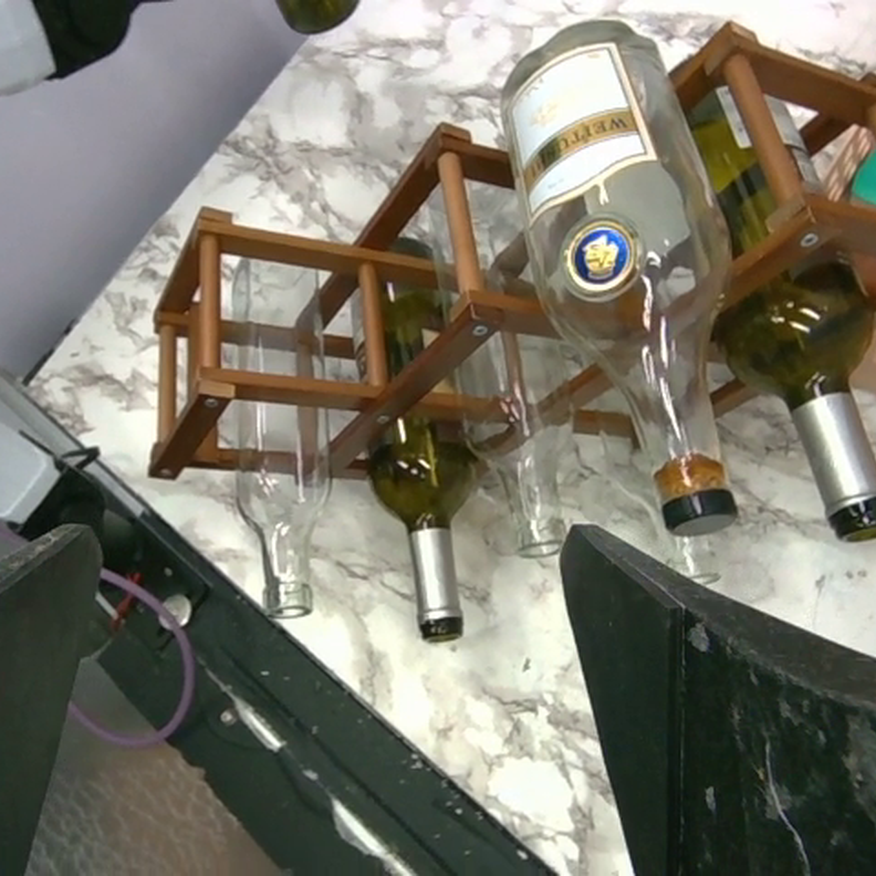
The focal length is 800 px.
Would it be correct to say the blue-and-gold round emblem sits farther from the lens than the green wine bottle seen at (422,464)?
A) no
B) yes
Answer: A) no
Suppose a hand passes sideways just in front of the lens, blocking the green wine bottle seen at (422,464) later than the blue-and-gold round emblem. From which side, right or left, did it enter?
A) left
B) right
Answer: B) right
Measured horizontally, which is nearer the left border of the photo: the blue-and-gold round emblem or the green wine bottle seen at (422,464)?
A) the green wine bottle
B) the blue-and-gold round emblem
Answer: A) the green wine bottle
If you spun the picture half a turn, which of the blue-and-gold round emblem or the green wine bottle seen at (422,464) would sit lower in the frame?
A) the green wine bottle
B) the blue-and-gold round emblem
Answer: B) the blue-and-gold round emblem
If a depth map placed the green wine bottle seen at (422,464) at the distance where the blue-and-gold round emblem really is, would the mapped distance for the green wine bottle seen at (422,464) be too high or too low?
A) too low
B) too high
Answer: A) too low
